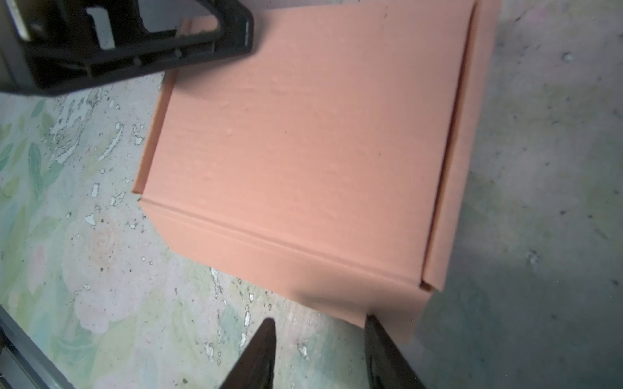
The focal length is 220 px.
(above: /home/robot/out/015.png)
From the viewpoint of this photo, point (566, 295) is 94 mm away.
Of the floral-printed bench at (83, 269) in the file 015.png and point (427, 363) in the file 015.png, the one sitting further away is the floral-printed bench at (83, 269) in the file 015.png.
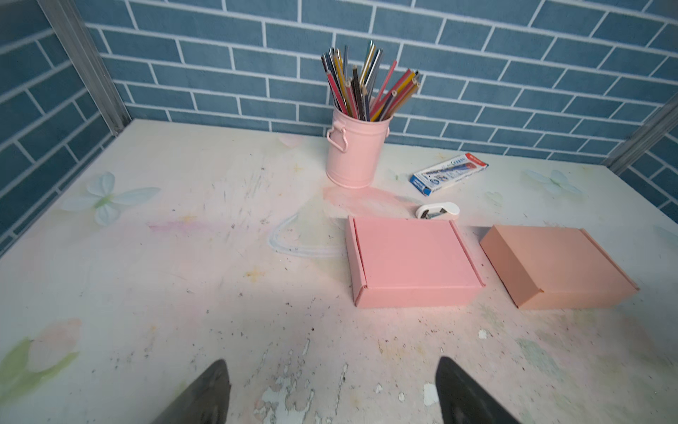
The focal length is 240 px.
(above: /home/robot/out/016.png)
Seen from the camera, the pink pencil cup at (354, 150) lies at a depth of 378 mm.
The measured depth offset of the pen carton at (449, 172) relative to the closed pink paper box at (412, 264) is 189 mm.
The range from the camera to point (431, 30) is 431 mm.
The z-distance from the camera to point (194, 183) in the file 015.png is 106 mm.
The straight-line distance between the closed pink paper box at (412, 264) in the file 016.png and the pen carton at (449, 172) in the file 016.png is 278 mm.
